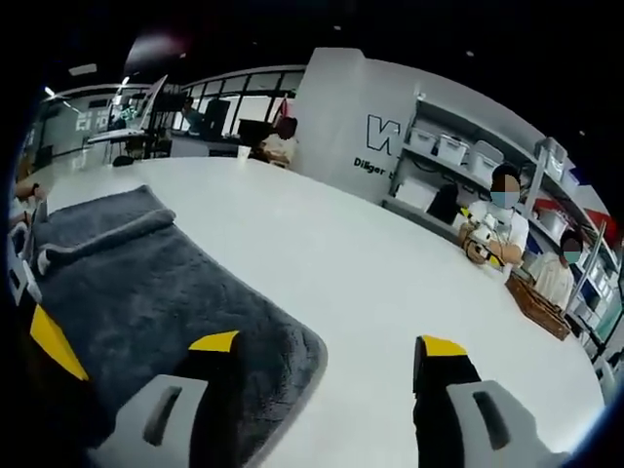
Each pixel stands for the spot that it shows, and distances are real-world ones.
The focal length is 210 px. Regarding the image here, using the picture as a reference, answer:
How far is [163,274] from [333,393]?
20.9 cm

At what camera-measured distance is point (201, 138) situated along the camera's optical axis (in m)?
2.14

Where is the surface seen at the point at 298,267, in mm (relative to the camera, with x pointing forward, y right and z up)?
(290, -34, -35)

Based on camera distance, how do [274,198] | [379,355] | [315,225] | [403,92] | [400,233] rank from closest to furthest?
[379,355] < [315,225] < [274,198] < [400,233] < [403,92]

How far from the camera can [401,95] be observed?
206.6cm

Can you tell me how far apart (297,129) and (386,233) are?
2.69 metres

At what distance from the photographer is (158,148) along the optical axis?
105.11 inches

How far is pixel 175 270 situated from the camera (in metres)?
0.19

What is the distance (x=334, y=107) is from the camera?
7.871ft

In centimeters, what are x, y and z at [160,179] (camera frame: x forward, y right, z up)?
(42.7, -46.0, 18.0)

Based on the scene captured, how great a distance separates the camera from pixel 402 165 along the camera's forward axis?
2.33 meters

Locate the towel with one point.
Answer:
(146, 292)

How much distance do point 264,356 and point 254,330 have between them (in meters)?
0.03

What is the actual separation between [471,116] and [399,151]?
3.836ft

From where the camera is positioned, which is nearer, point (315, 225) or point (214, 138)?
point (315, 225)

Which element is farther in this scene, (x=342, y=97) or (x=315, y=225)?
(x=342, y=97)

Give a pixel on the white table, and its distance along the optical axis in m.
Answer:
(390, 292), 0.302 m

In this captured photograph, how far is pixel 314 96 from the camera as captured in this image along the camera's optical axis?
242.2 cm

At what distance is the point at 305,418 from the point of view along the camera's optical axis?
109 millimetres
